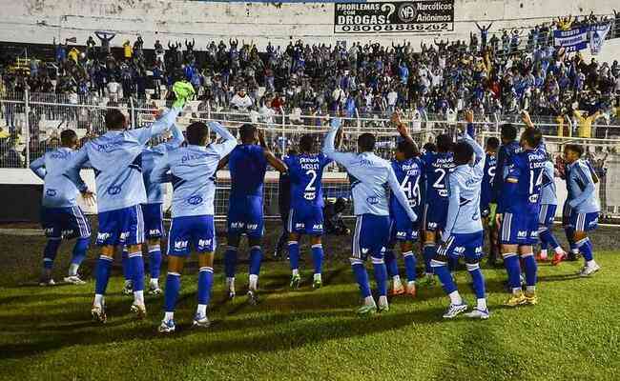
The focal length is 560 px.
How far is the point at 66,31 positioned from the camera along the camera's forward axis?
31.8 meters

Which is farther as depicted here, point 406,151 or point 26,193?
point 26,193

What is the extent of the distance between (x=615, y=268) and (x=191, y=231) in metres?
7.79

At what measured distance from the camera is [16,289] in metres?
8.31

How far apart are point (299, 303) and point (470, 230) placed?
2.49 metres

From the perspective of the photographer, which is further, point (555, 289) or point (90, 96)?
point (90, 96)

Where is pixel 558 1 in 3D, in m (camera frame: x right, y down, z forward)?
(15.68, -11.95, 35.66)

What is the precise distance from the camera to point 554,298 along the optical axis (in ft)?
26.4

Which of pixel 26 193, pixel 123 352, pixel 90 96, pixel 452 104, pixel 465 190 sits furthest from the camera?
pixel 452 104

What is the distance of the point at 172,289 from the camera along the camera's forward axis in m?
6.34

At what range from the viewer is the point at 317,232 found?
8586mm

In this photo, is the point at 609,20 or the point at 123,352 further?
the point at 609,20

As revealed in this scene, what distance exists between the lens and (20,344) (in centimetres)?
617

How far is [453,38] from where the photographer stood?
35.8m

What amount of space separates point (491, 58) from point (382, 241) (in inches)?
1087

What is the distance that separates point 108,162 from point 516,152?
5.31 metres

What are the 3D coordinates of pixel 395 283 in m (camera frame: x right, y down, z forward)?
(1.23, 1.34, 8.16)

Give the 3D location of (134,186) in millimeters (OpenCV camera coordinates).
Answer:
(-2072, -51, 6688)

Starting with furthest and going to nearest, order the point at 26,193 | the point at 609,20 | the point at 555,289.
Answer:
the point at 609,20
the point at 26,193
the point at 555,289

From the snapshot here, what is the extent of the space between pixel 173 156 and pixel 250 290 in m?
2.24

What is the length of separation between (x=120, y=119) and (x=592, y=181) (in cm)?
758

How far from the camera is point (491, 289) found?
28.1ft

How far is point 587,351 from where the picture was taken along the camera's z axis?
619cm
